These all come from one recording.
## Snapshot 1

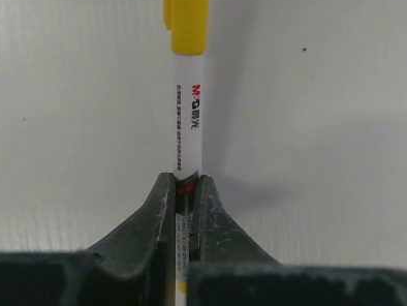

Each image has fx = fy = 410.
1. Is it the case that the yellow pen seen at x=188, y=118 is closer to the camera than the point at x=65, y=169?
Yes.
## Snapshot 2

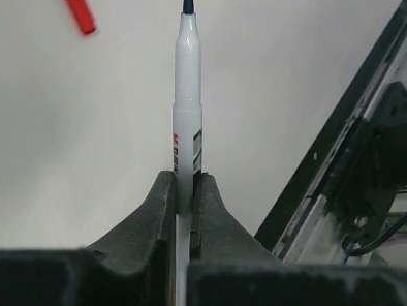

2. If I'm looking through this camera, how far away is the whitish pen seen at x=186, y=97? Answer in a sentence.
The distance between the camera and the whitish pen seen at x=186, y=97 comes out to 0.13 metres.
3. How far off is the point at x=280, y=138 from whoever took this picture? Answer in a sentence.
From the viewpoint of this photo, the point at x=280, y=138 is 0.36 metres away.
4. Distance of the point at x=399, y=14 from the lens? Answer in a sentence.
In camera coordinates, the point at x=399, y=14 has a depth of 0.52 metres.
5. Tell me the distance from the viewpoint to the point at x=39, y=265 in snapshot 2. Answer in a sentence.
The picture puts the point at x=39, y=265 in snapshot 2 at a depth of 0.03 metres.
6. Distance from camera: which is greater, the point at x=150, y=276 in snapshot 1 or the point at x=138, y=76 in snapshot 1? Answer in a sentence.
Between the point at x=150, y=276 in snapshot 1 and the point at x=138, y=76 in snapshot 1, the one lying at greater depth is the point at x=138, y=76 in snapshot 1.
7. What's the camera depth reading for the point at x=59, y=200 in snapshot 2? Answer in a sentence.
The point at x=59, y=200 in snapshot 2 appears at a camera distance of 0.25 metres.
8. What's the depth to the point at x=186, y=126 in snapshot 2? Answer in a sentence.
The picture puts the point at x=186, y=126 in snapshot 2 at a depth of 0.13 metres.
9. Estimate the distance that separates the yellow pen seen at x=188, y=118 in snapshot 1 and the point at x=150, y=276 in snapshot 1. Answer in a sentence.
A straight line from the yellow pen seen at x=188, y=118 in snapshot 1 to the point at x=150, y=276 in snapshot 1 would be 0.08 metres long.
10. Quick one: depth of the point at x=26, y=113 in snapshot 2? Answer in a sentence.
The distance between the lens and the point at x=26, y=113 in snapshot 2 is 0.25 metres.
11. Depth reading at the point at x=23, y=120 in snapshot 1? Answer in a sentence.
The distance between the lens and the point at x=23, y=120 in snapshot 1 is 0.15 metres.
